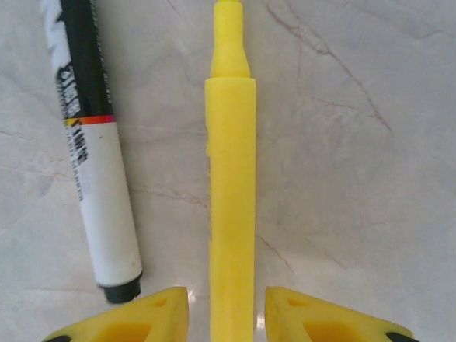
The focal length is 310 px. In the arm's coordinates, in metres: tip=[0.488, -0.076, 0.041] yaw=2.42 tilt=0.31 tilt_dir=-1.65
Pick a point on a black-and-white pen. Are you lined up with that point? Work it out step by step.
Black-and-white pen: pixel (96, 155)
Where the gripper would land: (229, 294)
Error right in the image ≈ -0.043 m
Error up in the image ≈ 0.043 m
Image right, in the arm's axes = (cos(yaw), sin(yaw)) = (cos(2.42), sin(2.42)) = (-0.751, 0.661)
Image up, in the arm's axes = (-sin(yaw), cos(yaw)) = (-0.661, -0.751)
Move = error right × image right + error up × image up = -0.043 × (-0.751, 0.661) + 0.043 × (-0.661, -0.751) = (0.004, -0.061) m
Goal = tip + move = (0.488, -0.076) + (0.004, -0.061) = (0.492, -0.137) m
Length of the move = √(0.004² + (-0.061)²) = 0.061 m
Lined up (within 0.02 m)? 0.061 ≥ 0.02, so no
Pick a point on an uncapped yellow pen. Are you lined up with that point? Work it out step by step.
Uncapped yellow pen: pixel (231, 195)
Where the gripper would land: (229, 294)
Error right in the image ≈ 0.001 m
Error up in the image ≈ 0.033 m
Image right, in the arm's axes = (cos(yaw), sin(yaw)) = (cos(2.42), sin(2.42)) = (-0.751, 0.661)
Image up, in the arm's axes = (-sin(yaw), cos(yaw)) = (-0.661, -0.751)
Move = error right × image right + error up × image up = 0.001 × (-0.751, 0.661) + 0.033 × (-0.661, -0.751) = (-0.023, -0.024) m
Goal = tip + move = (0.488, -0.076) + (-0.023, -0.024) = (0.465, -0.100) m
Length of the move = √((-0.023)² + (-0.024)²) = 0.033 m
Lined up (within 0.02 m)? 0.033 ≥ 0.02, so no
